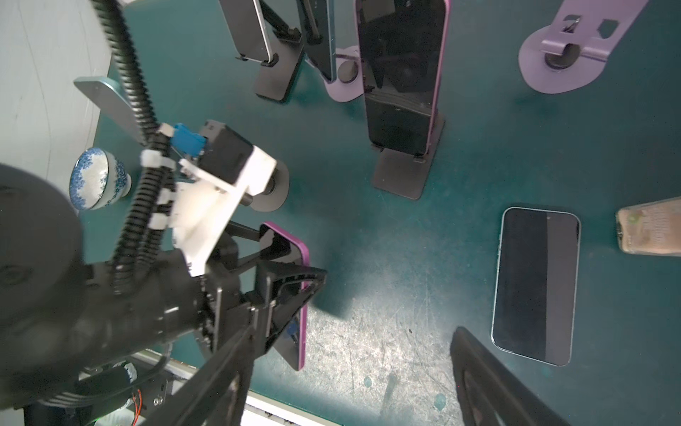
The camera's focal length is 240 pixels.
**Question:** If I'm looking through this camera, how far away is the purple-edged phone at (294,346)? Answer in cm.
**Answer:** 25.1 cm

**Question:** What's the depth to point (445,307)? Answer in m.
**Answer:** 0.286 m

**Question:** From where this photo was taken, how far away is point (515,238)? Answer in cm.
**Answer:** 26.6 cm

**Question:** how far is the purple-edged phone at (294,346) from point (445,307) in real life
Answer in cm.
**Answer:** 17.6 cm

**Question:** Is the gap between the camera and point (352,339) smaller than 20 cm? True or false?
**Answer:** False

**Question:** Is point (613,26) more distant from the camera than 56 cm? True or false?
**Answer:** False

